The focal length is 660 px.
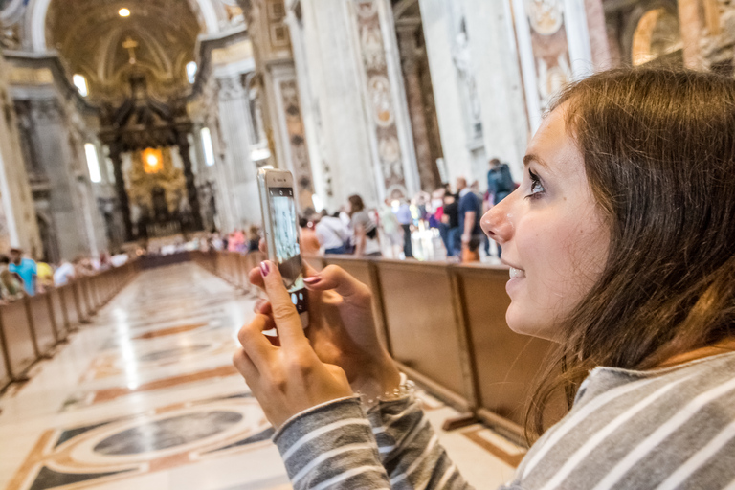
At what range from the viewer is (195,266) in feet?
117

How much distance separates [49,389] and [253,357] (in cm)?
718

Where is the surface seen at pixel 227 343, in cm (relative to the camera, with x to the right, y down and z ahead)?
(-182, 127, 860)

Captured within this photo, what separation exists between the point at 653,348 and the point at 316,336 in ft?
2.34

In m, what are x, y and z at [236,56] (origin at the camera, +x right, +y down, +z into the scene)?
(-6.90, -9.94, 35.09)

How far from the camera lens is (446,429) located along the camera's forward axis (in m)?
4.10

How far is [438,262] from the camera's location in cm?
426

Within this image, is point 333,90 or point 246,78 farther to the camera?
point 246,78

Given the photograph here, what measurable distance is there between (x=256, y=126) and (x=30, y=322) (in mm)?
26862

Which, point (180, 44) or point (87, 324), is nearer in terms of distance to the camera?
point (87, 324)

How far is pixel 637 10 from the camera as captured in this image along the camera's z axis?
677 inches

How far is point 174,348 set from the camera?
875 cm

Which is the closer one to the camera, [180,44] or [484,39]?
[484,39]

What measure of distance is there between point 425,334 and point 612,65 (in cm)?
382

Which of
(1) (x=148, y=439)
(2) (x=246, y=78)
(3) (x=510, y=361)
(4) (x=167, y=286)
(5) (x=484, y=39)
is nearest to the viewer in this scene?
(3) (x=510, y=361)

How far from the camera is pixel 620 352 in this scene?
0.76 metres

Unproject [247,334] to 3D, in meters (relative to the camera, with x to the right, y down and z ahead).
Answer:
(-0.19, 0.14, 1.08)

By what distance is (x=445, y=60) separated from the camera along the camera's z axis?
12.3 meters

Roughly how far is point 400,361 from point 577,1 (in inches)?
176

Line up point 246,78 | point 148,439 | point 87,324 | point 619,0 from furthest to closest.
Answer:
point 246,78 > point 619,0 > point 87,324 > point 148,439

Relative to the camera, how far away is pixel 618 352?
76cm

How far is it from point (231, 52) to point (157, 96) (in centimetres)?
2135

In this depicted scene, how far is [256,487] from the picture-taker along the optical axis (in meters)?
3.72
